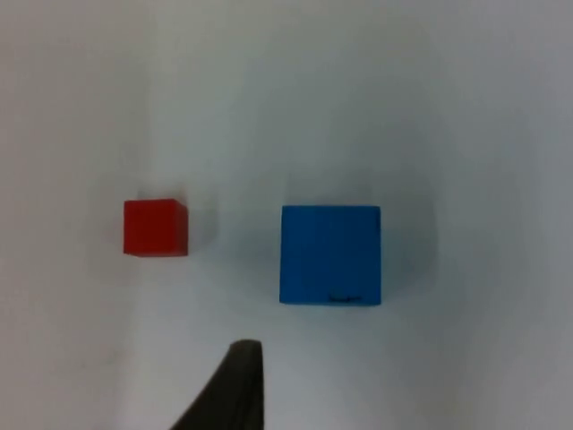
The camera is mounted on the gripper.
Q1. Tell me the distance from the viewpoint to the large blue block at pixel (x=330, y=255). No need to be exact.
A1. It's roughly 11 in from the lens.

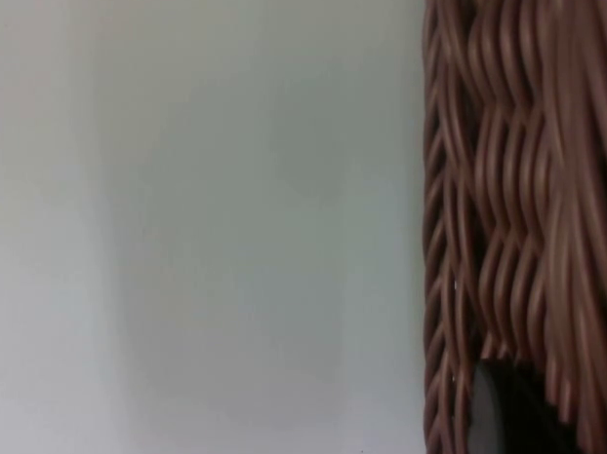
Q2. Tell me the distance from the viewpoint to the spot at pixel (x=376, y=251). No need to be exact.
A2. It's roughly 11 in from the lens.

